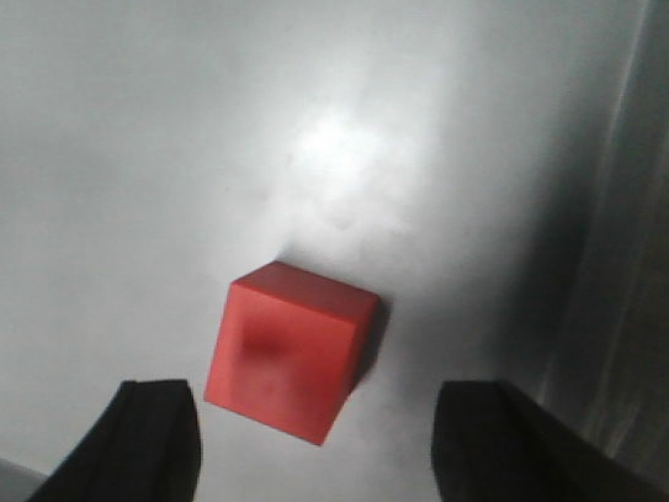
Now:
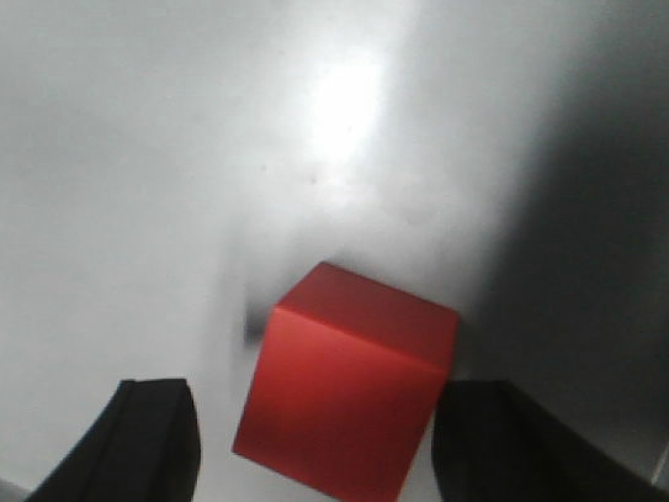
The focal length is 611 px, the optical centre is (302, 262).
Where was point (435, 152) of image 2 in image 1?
[354, 173]
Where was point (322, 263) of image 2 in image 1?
[274, 261]
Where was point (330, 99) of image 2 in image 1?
[276, 135]
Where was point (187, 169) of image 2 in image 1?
[169, 191]
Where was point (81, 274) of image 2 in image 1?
[83, 278]
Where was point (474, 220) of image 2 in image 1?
[385, 223]
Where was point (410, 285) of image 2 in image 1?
[341, 276]
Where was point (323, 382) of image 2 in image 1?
[269, 342]
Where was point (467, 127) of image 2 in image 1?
[376, 154]
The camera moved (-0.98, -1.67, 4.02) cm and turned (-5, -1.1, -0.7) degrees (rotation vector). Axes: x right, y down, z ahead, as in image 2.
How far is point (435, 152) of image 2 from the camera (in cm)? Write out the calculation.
Match in image 1: (354, 173)
Lens distortion: small
Without the rotation = (354, 173) rotated by (5, 1.1, 0.7) degrees = (368, 118)
Shift in x = 368 - 435 = -67 px
Pixels from centre = 368 - 302 = 66 px
Depth = (focal length × move right - pixels from centre × move ahead) / shift = (611 × (-0.98) - 66 × 4.02) / (-67) = (-598.78 - 265.32) / (-67) = -864.1 / (-67) = 12.9 cm
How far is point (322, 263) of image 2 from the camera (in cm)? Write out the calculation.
Match in image 1: (274, 261)
Lens distortion: small
Without the rotation = (274, 261) rotated by (5, 1.1, 0.7) degrees = (286, 207)
Shift in y = 207 - 263 = -56 px
Pixels from centre = 207 - 262 = -55 px
Depth = (focal length × move down - pixels from centre × move ahead) / shift = (611 × (-1.67) - (-55) × 4.02) / (-56) = (-1020.37 - (-221.1)) / (-56) = -799.27 / (-56) = 14.3 cm
